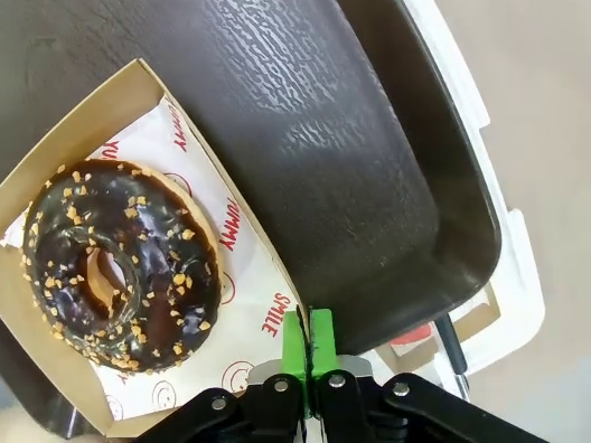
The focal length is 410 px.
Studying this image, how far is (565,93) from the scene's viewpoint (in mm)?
373

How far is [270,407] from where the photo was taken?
9.6 cm

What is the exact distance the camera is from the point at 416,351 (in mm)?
444

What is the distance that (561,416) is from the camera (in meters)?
0.522

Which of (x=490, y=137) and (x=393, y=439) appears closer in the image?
(x=393, y=439)

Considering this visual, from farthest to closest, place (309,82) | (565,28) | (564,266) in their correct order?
(564,266), (565,28), (309,82)

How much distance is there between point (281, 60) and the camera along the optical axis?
19.9cm

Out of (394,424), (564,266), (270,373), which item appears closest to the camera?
(394,424)

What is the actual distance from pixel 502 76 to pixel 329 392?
0.395 meters

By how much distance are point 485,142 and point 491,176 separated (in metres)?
0.037

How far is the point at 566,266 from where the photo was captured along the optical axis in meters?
0.437

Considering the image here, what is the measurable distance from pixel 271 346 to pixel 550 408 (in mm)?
601

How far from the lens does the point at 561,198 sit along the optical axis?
0.411m

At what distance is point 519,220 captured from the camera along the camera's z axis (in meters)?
0.394

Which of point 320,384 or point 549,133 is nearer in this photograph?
point 320,384

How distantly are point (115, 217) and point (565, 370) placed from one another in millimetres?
634

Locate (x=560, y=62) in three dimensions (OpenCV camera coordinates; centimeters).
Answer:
(30.0, -17.7, 36.3)

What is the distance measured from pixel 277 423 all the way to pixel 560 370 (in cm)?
59.5

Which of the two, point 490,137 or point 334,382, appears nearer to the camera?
point 334,382

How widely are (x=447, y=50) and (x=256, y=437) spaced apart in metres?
0.368

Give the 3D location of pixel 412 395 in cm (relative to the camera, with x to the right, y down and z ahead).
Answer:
(3.1, 4.6, 9.7)

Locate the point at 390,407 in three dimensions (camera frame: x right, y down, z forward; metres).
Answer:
(0.025, 0.048, 0.096)

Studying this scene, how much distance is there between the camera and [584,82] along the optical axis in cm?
36.8
